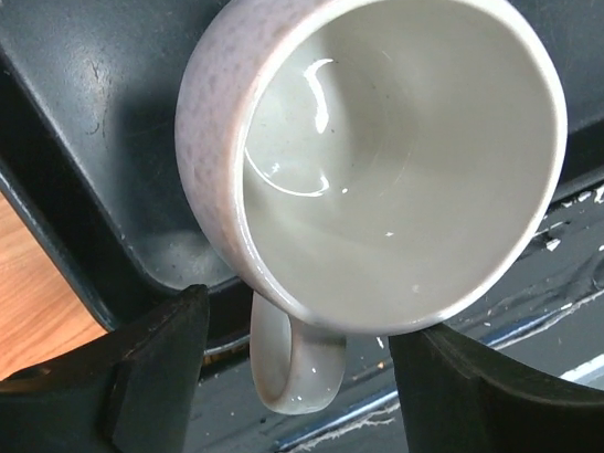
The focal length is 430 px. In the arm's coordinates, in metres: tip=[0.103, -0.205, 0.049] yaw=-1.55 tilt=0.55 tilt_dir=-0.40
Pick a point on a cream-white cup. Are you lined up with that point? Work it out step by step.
Cream-white cup: pixel (371, 125)
Going straight down, the gripper lands at: (296, 301)
Offset right in the picture ≈ 0.030 m
Offset up in the picture ≈ 0.057 m
Picture right, in the arm's axes = (cos(yaw), sin(yaw)) = (cos(-1.55), sin(-1.55)) = (0.021, -1.000)
Picture up, in the arm's axes = (-sin(yaw), cos(yaw)) = (1.000, 0.021)
Move = offset right × picture right + offset up × picture up = 0.030 × (0.021, -1.000) + 0.057 × (1.000, 0.021) = (0.058, -0.029) m
Target = tip + move = (0.103, -0.205) + (0.058, -0.029) = (0.161, -0.234) m
Distance to move = √(0.058² + (-0.029)²) = 0.065 m
Lined up (within 0.02 m)? 0.065 ≥ 0.02, so no
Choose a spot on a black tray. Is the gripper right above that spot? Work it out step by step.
Black tray: pixel (60, 72)
Going straight down, the gripper lands at: (296, 301)
Offset right in the picture ≈ -0.072 m
Offset up in the picture ≈ 0.074 m
Picture right, in the arm's axes = (cos(yaw), sin(yaw)) = (cos(-1.55), sin(-1.55)) = (0.021, -1.000)
Picture up, in the arm's axes = (-sin(yaw), cos(yaw)) = (1.000, 0.021)
Move = offset right × picture right + offset up × picture up = -0.072 × (0.021, -1.000) + 0.074 × (1.000, 0.021) = (0.072, 0.074) m
Target = tip + move = (0.103, -0.205) + (0.072, 0.074) = (0.175, -0.131) m
Distance to move = √(0.072² + 0.074²) = 0.103 m
Lined up (within 0.02 m)? 0.103 ≥ 0.02, so no
